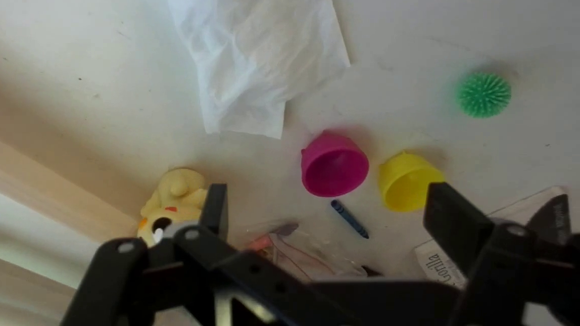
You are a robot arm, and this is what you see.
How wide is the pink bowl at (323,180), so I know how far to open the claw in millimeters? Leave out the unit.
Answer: 59
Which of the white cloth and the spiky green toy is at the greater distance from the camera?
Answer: spiky green toy
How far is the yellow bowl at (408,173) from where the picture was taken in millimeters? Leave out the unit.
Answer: 357
